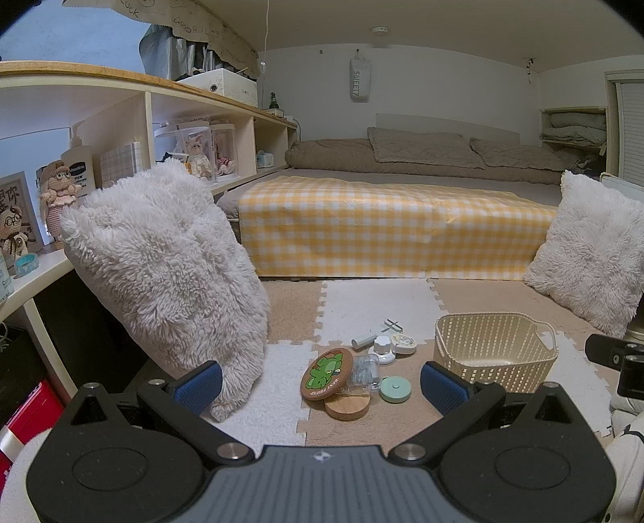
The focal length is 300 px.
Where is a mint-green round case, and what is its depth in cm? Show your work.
Location: (395, 389)
Edge pixels: (378, 390), (411, 390)
Size in pixels = 411 − 378 = 33 px
Actual size ≈ 4.9 cm
Distance = focal length × actual size / size in pixels = 300 × 4.9 / 33 = 44.5 cm
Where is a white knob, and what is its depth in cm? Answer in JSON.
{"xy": [383, 348], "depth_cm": 49.5}
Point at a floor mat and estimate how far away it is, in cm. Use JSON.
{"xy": [374, 305], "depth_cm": 67.8}
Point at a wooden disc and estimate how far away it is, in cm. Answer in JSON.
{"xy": [347, 407], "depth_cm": 39.7}
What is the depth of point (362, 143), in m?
1.717
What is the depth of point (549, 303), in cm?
62.8
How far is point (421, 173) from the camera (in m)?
1.605
